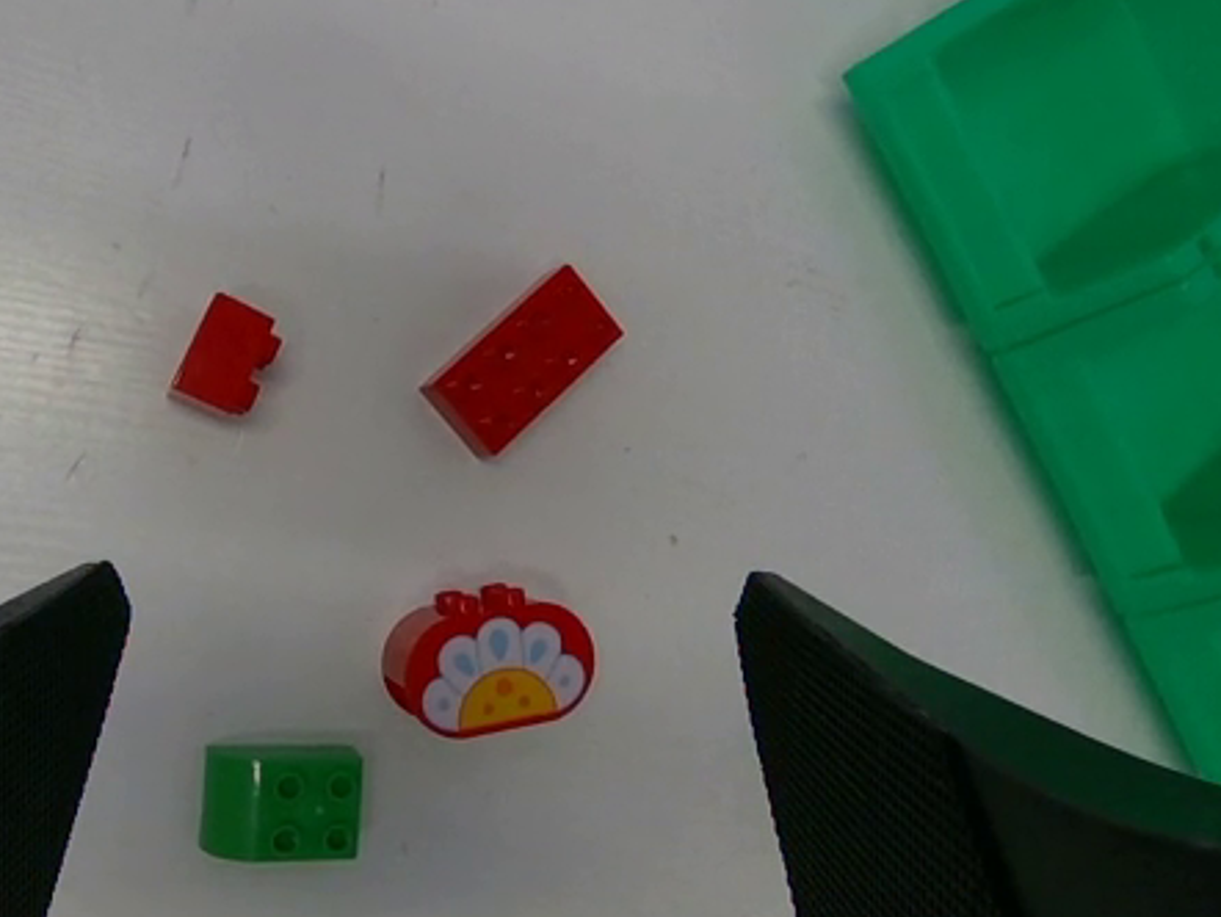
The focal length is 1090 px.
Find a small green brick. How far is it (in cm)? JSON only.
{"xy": [280, 802], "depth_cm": 32.7}
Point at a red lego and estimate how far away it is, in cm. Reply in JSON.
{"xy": [506, 379], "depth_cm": 35.3}
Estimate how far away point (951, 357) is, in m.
0.43
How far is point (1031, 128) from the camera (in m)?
0.44
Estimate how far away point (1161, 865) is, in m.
0.06
